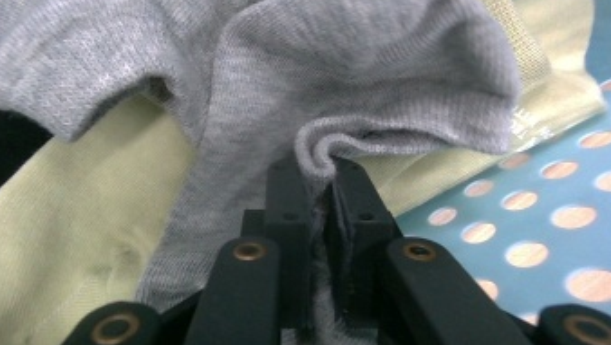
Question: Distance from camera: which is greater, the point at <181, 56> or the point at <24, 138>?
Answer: The point at <24, 138>

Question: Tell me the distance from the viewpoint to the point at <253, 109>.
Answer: ~0.088 metres

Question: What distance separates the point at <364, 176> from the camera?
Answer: ~0.098 metres

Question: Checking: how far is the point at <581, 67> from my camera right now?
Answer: ~0.138 metres

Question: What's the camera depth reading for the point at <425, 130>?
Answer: ~0.093 metres

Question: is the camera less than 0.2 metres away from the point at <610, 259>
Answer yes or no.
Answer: Yes

